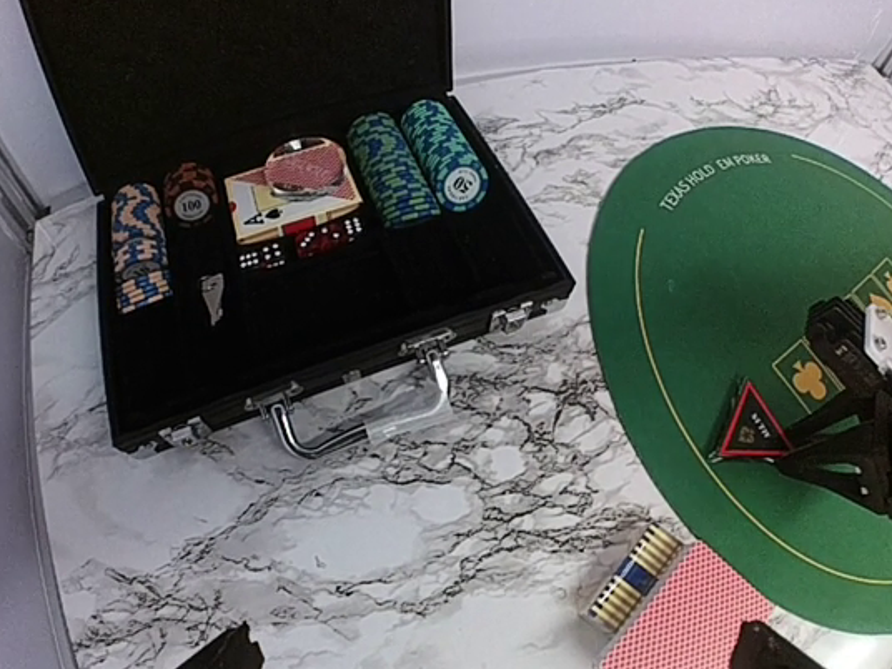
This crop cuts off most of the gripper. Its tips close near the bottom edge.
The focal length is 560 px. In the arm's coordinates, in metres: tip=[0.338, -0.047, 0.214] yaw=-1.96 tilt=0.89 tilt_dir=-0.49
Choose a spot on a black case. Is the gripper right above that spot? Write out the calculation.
Black case: at (210, 64)
Spot straight below the gripper: (450, 641)
Error right in the picture ≈ -0.177 m
Error up in the picture ≈ 0.335 m
Picture right, in the arm's axes = (cos(yaw), sin(yaw)) = (cos(-1.96), sin(-1.96)) = (-0.379, -0.925)
Picture up, in the arm's axes = (-sin(yaw), cos(yaw)) = (0.925, -0.379)
Move = error right × picture right + error up × picture up = -0.177 × (-0.379, -0.925) + 0.335 × (0.925, -0.379) = (0.377, 0.037) m
Target = tip + move = (0.338, -0.047) + (0.377, 0.037) = (0.715, -0.010) m
Distance to move = √(0.377² + 0.037²) = 0.379 m
Lined up (within 0.02 m)? 0.379 ≥ 0.02, so no
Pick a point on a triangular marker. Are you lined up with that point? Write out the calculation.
Triangular marker: at (754, 433)
Spot straight below the gripper: (450, 641)
Error right in the picture ≈ 0.197 m
Error up in the picture ≈ 0.119 m
Picture right, in the arm's axes = (cos(yaw), sin(yaw)) = (cos(-1.96), sin(-1.96)) = (-0.379, -0.925)
Picture up, in the arm's axes = (-sin(yaw), cos(yaw)) = (0.925, -0.379)
Move = error right × picture right + error up × picture up = 0.197 × (-0.379, -0.925) + 0.119 × (0.925, -0.379) = (0.035, -0.227) m
Target = tip + move = (0.338, -0.047) + (0.035, -0.227) = (0.373, -0.274) m
Distance to move = √(0.035² + (-0.227)²) = 0.230 m
Lined up (within 0.02 m)? 0.230 ≥ 0.02, so no
